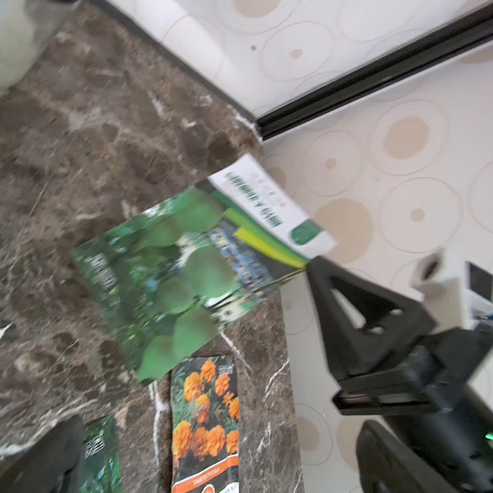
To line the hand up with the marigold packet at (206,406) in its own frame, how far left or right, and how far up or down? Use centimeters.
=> It's 1.0 cm to the left and 18.4 cm down.
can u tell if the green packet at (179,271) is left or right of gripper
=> Going by the photo, left.
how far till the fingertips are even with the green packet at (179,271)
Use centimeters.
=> 13.8 cm from the fingertips.
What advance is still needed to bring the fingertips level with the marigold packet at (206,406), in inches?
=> Around 6.5 in to go.
